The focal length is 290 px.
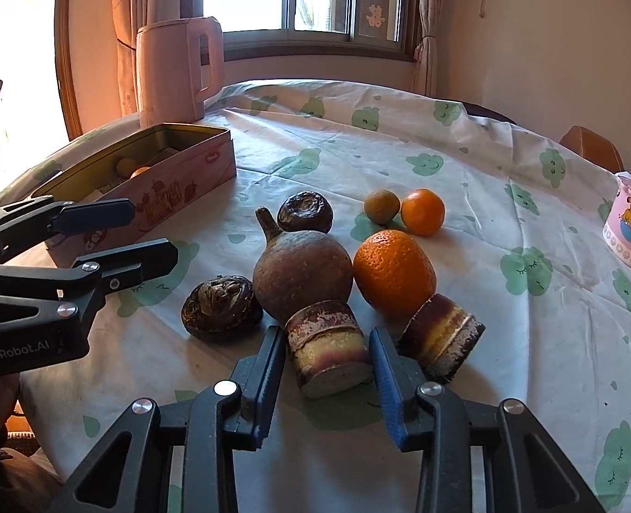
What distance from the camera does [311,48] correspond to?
1.275 m

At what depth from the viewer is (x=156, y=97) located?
1.313ft

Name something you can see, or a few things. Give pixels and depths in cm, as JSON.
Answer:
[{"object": "big brown stemmed fruit", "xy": [302, 275], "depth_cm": 11.7}, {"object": "cloud-print tablecloth", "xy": [530, 200], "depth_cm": 26.1}, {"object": "large orange", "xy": [393, 272], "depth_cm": 12.7}, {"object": "small tangerine", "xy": [422, 212], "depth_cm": 19.0}, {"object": "greenish-brown round fruit", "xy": [382, 206], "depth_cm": 20.2}]

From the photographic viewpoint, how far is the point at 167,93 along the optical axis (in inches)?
15.82

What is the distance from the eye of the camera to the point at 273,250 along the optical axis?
12.6 cm

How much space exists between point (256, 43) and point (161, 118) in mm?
1066

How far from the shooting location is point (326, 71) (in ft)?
4.683

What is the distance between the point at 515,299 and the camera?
0.493 ft

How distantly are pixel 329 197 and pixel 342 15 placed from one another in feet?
6.207

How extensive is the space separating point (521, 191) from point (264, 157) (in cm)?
31.1

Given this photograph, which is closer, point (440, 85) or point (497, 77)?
point (497, 77)

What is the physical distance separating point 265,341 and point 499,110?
2579 mm

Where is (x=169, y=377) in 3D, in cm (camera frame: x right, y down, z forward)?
(-7.1, 5.8, 11.7)

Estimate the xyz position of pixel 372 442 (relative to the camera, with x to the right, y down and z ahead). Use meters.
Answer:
(0.023, 0.077, 0.098)

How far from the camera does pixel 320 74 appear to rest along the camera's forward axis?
1.415 metres

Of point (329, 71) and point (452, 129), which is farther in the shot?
point (329, 71)

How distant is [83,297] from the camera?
0.259ft

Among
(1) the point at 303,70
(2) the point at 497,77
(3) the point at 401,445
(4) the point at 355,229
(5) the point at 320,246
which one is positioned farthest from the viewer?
(2) the point at 497,77
